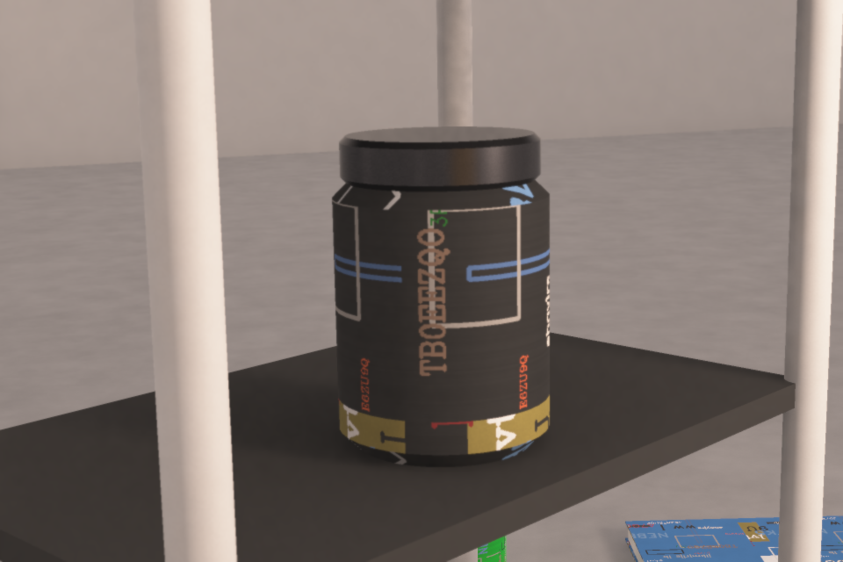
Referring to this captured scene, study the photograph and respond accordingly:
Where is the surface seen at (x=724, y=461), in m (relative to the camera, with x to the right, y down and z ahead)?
(0.223, 0.133, 0.974)

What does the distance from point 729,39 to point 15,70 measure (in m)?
1.99

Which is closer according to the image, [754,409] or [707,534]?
[754,409]

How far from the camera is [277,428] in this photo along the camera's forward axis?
0.46 meters

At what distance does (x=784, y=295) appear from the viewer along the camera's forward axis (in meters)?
1.55

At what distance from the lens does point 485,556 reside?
67.8 cm

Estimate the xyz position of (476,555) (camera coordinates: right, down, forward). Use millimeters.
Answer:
(27, 136, 656)

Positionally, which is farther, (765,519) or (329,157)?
(329,157)

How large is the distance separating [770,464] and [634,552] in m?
0.20

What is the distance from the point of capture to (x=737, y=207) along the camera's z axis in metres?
2.28

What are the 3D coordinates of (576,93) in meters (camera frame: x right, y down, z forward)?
(0.431, -0.521, 3.687)

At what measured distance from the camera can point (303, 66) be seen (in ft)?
11.11

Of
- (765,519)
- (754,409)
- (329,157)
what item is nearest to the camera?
(754,409)

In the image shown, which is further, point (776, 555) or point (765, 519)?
point (765, 519)

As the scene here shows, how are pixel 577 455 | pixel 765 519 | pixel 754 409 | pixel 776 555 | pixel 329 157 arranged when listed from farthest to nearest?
pixel 329 157 → pixel 765 519 → pixel 776 555 → pixel 754 409 → pixel 577 455

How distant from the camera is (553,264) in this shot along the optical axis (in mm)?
1778

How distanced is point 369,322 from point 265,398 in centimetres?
10.3

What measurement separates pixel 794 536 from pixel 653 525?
307 millimetres

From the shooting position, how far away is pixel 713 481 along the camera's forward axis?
932 mm

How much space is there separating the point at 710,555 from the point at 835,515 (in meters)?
0.11

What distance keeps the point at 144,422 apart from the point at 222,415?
0.610ft

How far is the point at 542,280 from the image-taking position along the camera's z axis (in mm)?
421

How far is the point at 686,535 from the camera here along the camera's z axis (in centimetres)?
80.4
